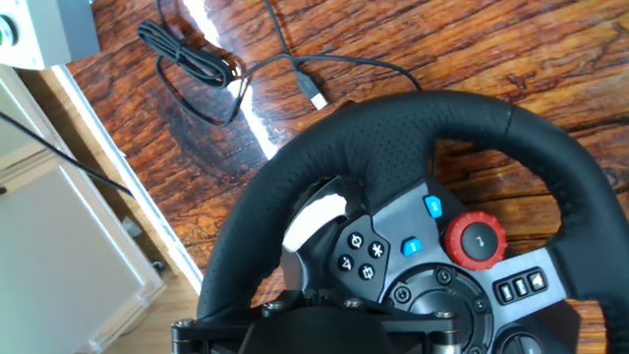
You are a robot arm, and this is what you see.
(1) Someone facing the camera is told to glance toward the red knob. With 12 o'clock straight ahead, should they glance nearer 3 o'clock or 9 o'clock?
Solution: 9 o'clock.
(2) Were the wrist camera rolled upside down about its lens axis, would the steering wheel show up to the left or right of the red knob?
Solution: Right.
